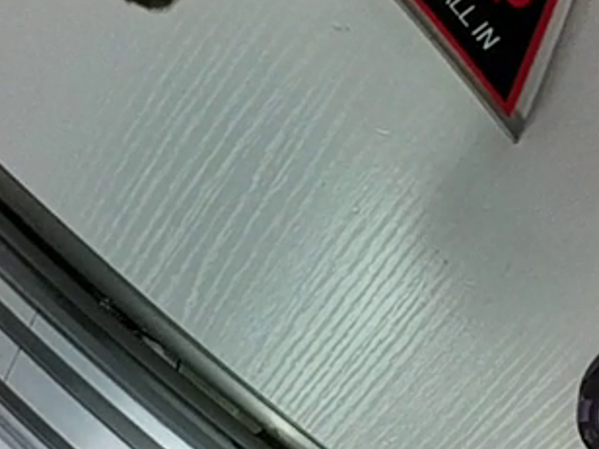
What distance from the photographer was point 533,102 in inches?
6.83

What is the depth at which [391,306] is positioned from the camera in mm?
199

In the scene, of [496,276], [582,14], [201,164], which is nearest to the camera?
[582,14]

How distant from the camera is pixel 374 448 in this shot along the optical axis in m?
0.210

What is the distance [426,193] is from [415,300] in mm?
32

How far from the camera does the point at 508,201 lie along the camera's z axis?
18.3 centimetres

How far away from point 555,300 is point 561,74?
0.065 metres

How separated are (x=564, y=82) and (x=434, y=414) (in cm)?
10.9

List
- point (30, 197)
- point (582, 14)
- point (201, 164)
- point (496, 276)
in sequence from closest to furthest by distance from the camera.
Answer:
1. point (582, 14)
2. point (496, 276)
3. point (201, 164)
4. point (30, 197)

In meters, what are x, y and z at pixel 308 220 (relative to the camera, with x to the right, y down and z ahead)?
(0.003, -0.001, 0.202)

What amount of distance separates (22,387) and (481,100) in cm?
19.1

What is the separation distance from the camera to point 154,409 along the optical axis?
8.70 inches

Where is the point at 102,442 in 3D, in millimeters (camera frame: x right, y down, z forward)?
(-73, 78, 228)

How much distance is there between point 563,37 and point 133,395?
7.03 inches

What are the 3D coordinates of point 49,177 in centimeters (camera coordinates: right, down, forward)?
(-8.9, -1.8, 22.7)

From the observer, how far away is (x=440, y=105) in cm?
18.4

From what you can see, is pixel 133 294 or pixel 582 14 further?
pixel 133 294

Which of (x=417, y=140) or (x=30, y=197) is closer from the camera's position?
(x=417, y=140)

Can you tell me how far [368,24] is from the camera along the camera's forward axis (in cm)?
18.6

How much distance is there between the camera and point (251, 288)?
212mm

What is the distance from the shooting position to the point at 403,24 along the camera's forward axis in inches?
7.20

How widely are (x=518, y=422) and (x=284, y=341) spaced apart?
3.10 inches

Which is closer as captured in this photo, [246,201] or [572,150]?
[572,150]
